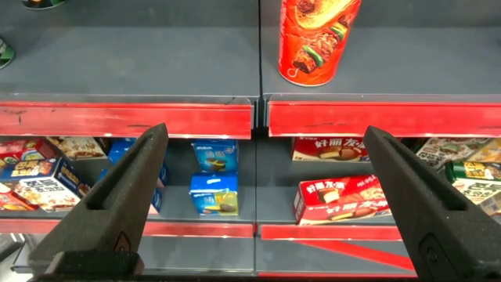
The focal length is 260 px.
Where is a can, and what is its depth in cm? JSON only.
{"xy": [315, 19], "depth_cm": 22.8}
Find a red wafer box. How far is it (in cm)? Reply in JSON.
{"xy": [333, 200], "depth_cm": 53.8}
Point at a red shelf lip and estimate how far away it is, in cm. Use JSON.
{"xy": [108, 120], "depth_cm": 29.1}
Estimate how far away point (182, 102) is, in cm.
28.4
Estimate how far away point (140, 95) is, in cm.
28.3
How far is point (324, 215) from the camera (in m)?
0.563
